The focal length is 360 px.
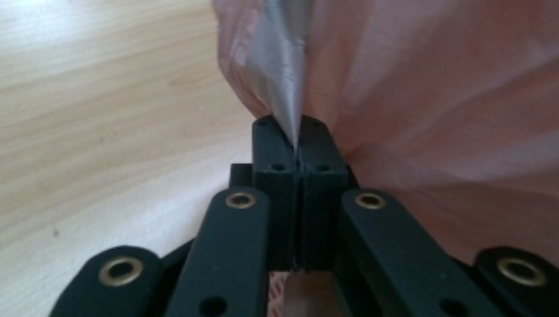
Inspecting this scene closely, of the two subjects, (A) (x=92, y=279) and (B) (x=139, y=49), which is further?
(B) (x=139, y=49)

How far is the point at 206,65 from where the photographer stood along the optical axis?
361 millimetres

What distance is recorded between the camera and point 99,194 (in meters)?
0.253

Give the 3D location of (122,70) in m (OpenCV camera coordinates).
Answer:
(-0.142, -0.079, 0.319)

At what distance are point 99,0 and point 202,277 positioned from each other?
15.30 inches

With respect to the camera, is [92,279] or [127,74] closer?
[92,279]

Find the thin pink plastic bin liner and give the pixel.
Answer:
(443,77)

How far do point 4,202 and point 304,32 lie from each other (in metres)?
0.230

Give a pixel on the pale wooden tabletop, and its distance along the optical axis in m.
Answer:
[50,94], 0.279 m

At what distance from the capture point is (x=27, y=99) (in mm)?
269

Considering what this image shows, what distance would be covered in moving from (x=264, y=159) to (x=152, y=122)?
23.6cm

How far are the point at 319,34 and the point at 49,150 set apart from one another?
23.3 cm

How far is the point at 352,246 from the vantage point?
72 millimetres

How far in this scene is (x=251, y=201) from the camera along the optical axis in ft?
0.253

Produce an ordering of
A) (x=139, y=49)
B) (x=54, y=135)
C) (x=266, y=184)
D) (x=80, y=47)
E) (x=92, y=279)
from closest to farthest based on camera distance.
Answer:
(x=92, y=279) → (x=266, y=184) → (x=54, y=135) → (x=80, y=47) → (x=139, y=49)

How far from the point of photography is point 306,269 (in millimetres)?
91

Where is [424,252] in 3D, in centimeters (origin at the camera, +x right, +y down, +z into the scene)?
(2.5, 1.6, 6.3)

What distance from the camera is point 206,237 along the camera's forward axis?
0.212ft

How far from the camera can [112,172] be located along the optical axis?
10.43 inches
